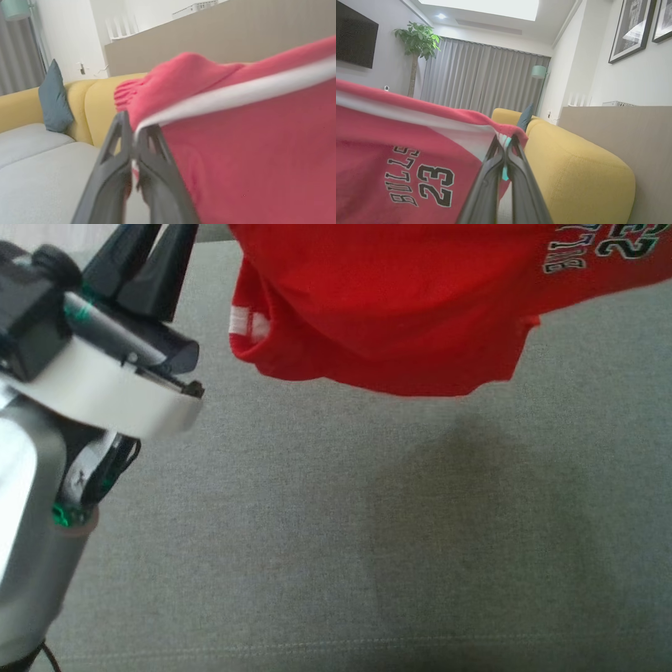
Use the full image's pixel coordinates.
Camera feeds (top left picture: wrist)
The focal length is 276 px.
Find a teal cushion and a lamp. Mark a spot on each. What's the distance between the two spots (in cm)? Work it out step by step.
Teal cushion: at (54, 97), depth ≈ 189.4 cm
Lamp: at (17, 8), depth ≈ 301.1 cm
Difference in the image plane ≈ 122.4 cm
Depth difference = 301.1 - 189.4 = 111.7 cm
Straight-line distance = sqrt(difference in the image plane^2 + depth difference^2) = sqrt(122.4^2 + 111.7^2) = 165.7 cm
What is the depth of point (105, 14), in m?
1.987
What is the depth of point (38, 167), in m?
1.298
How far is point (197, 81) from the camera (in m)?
0.118
